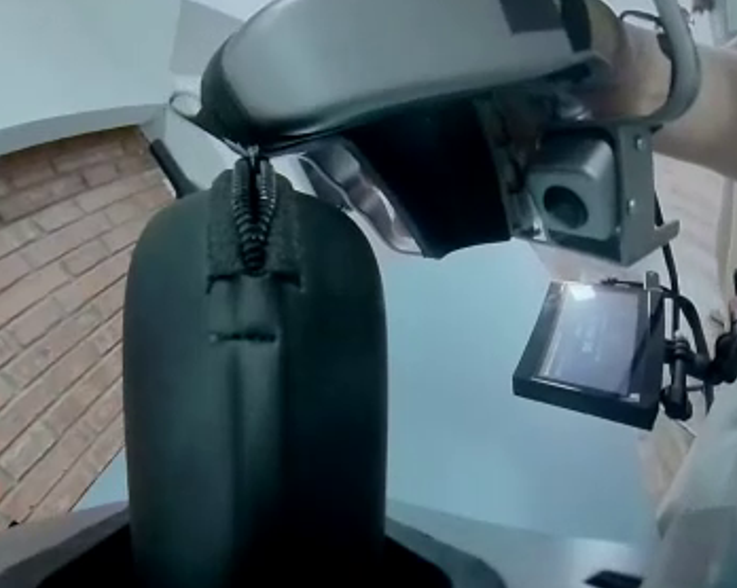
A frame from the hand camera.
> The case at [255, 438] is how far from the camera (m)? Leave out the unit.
0.049
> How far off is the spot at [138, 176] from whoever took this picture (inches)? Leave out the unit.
30.0
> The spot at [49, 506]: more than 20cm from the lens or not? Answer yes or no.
Yes.
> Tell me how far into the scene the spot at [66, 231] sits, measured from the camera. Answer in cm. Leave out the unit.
50.6
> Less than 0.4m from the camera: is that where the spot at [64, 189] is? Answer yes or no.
No.
